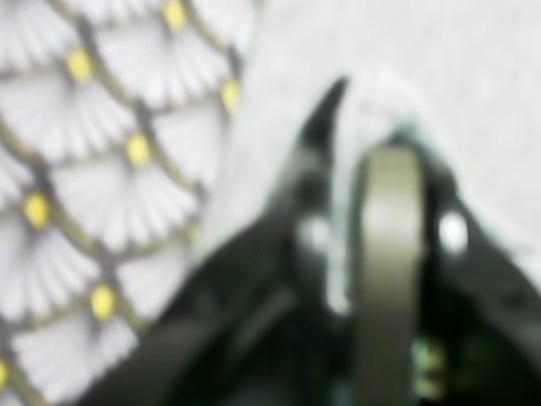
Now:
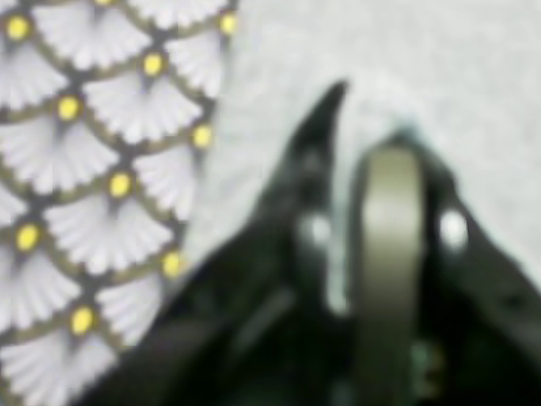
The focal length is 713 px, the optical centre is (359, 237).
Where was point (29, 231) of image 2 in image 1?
[40, 203]
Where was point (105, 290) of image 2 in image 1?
[125, 266]
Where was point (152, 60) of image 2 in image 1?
[174, 9]
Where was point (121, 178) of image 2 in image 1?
[139, 142]
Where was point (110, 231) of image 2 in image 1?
[129, 201]
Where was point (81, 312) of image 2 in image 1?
[101, 291]
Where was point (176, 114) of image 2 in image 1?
[200, 69]
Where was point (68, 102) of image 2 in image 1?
[79, 57]
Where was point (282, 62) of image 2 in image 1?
[316, 7]
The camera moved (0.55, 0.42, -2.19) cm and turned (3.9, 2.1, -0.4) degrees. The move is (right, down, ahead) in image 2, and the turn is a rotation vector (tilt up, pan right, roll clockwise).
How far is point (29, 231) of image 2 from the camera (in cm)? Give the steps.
Same point in image 1: (40, 203)
Lens distortion: small
Without the rotation = (40, 203) rotated by (-3.9, -2.1, 0.4) degrees = (9, 249)
Shift in x = 9 - 29 = -20 px
Pixels from centre = 9 - 359 = -350 px
Depth = (focal length · move right - pixels from centre · move ahead) / shift = (713 · 0.55 - (-350) · (-2.19)) / (-20) = (392.15 - 766.5) / (-20) = -374.35 / (-20) = 18.7 cm
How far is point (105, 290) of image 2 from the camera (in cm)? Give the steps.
Same point in image 1: (125, 266)
Lens distortion: small
Without the rotation = (125, 266) rotated by (-3.9, -2.1, 0.4) degrees = (94, 314)
Shift in y = 314 - 290 = 24 px
Pixels from centre = 314 - 237 = 77 px
Depth = (focal length · move down - pixels from centre · move ahead) / shift = (713 · 0.42 - 77 · (-2.19)) / 24 = (299.46 - (-168.63)) / 24 = 468.09 / 24 = 19.5 cm
